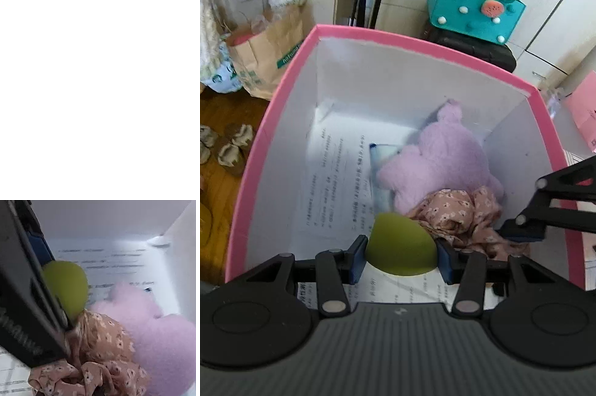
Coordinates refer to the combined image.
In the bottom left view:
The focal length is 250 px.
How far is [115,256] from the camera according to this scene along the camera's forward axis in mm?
268

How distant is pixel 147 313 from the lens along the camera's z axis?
202mm

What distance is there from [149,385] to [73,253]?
0.149 m

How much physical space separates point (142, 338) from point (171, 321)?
0.034 meters

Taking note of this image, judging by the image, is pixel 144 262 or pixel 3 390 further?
pixel 144 262

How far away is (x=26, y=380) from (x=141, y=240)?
0.192 meters

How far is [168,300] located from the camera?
26.3cm

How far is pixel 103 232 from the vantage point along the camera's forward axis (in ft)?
0.819

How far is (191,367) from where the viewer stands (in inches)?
7.32

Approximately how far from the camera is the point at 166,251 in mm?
274

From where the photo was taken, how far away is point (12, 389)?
0.188 meters

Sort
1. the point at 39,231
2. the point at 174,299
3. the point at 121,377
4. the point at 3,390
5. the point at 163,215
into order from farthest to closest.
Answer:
the point at 174,299 > the point at 163,215 > the point at 3,390 > the point at 39,231 > the point at 121,377

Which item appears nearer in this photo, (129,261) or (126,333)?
(126,333)

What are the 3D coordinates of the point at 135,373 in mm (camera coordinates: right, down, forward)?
(24, 46, 149)

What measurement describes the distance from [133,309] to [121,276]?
0.069 metres

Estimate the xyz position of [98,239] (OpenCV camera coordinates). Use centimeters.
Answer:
(0.2, -6.1, 26.0)

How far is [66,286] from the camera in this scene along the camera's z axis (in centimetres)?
16.3
